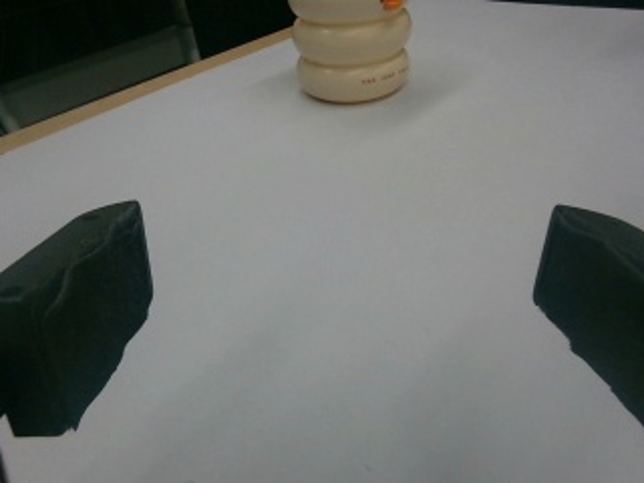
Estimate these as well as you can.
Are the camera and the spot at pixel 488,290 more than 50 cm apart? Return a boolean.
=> False
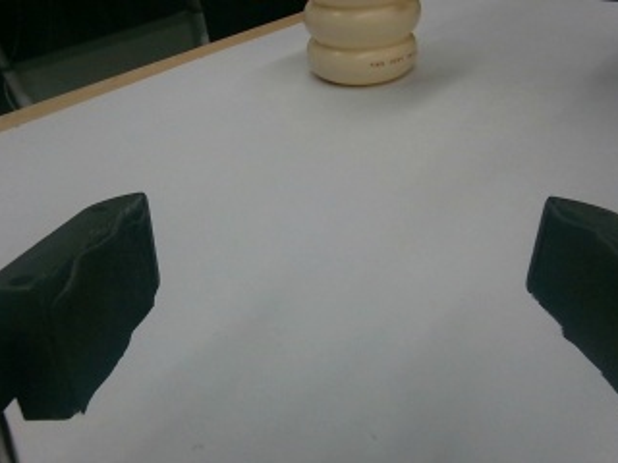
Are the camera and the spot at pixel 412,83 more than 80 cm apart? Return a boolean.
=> False
